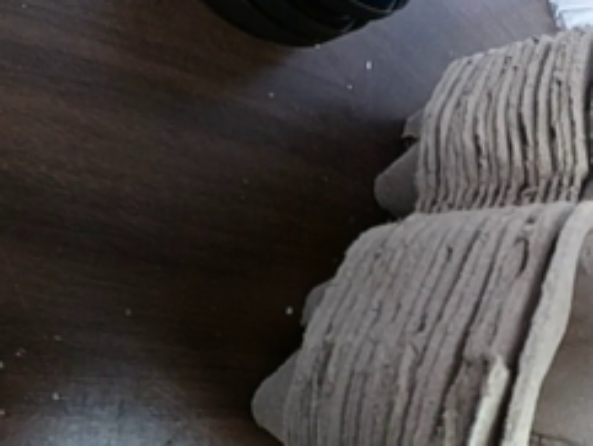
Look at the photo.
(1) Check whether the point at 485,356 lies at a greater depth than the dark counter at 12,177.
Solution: no
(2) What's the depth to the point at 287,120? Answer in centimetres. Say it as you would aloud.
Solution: twenty centimetres
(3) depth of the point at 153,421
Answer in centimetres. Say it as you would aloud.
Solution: fifteen centimetres
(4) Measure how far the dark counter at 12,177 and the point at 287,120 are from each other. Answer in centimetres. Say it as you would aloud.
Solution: eleven centimetres
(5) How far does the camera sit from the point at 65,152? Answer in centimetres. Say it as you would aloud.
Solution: fourteen centimetres
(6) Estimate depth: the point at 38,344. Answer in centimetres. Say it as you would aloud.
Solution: thirteen centimetres
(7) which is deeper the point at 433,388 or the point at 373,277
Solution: the point at 373,277
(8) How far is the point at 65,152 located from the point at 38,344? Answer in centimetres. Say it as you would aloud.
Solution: six centimetres
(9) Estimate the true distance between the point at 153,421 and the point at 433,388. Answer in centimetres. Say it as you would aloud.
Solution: nine centimetres
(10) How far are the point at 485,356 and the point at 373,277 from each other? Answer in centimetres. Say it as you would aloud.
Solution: four centimetres
